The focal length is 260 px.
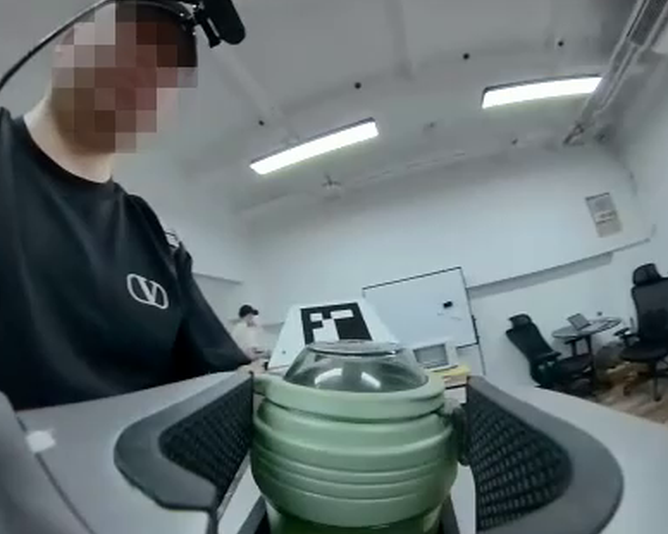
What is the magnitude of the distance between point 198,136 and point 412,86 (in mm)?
2449

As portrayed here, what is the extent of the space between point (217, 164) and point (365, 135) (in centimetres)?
209.9

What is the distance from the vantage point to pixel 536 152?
284.2cm

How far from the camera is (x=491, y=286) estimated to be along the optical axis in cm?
292.3

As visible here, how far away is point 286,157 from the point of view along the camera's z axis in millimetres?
2341

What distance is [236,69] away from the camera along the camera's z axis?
1.825 meters

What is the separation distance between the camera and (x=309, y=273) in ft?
12.448

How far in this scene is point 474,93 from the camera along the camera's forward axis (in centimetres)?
228.4

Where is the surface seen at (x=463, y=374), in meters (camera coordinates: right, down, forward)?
(1.154, 0.988, 2.089)

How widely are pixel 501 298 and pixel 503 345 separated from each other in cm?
58.3

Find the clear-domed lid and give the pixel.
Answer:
(348,419)

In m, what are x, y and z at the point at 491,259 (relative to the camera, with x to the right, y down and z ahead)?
(1.981, -0.085, 2.929)

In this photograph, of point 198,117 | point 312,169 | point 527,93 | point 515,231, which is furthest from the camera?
point 312,169

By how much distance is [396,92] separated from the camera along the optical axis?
231.5cm

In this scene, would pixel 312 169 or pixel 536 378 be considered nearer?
pixel 536 378

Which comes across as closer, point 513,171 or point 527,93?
point 527,93

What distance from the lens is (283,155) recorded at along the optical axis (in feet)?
7.582

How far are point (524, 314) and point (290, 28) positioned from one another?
12.735 ft
